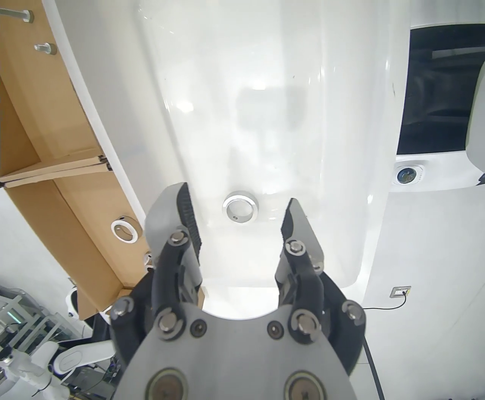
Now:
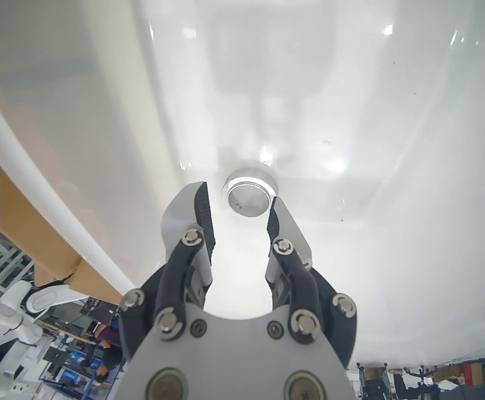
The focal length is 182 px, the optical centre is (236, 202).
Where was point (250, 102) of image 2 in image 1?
[229, 153]
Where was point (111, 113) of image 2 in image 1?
[155, 170]
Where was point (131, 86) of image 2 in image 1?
[166, 155]
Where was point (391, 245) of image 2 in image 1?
[352, 228]
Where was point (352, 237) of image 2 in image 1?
[321, 227]
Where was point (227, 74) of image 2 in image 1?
[215, 142]
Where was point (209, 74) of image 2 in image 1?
[206, 143]
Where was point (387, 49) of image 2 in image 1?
[290, 115]
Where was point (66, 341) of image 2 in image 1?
out of view
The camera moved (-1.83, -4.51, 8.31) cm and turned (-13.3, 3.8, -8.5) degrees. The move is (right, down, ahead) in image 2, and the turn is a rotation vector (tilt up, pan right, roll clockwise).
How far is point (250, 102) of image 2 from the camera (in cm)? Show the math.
Same point in image 1: (229, 153)
Lens distortion: small
With the camera's turn undone = (229, 153) rotated by (13.3, -3.8, 8.5) degrees = (227, 102)
Parallax in x = 227 − 250 = -23 px
Pixels from centre = 227 − 236 = -9 px
Depth = (focal length × move right − pixels from centre × move ahead) ÷ parallax = (182 × (-1.83) − (-9) × 8.31) ÷ (-23) = (-333.06 − (-74.79)) ÷ (-23) = -258.27 ÷ (-23) = 11.2 cm
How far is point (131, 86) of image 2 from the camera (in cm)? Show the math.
Same point in image 1: (166, 155)
Lens distortion: too large to triangulate
Depth by eye ≈ 12.3 cm
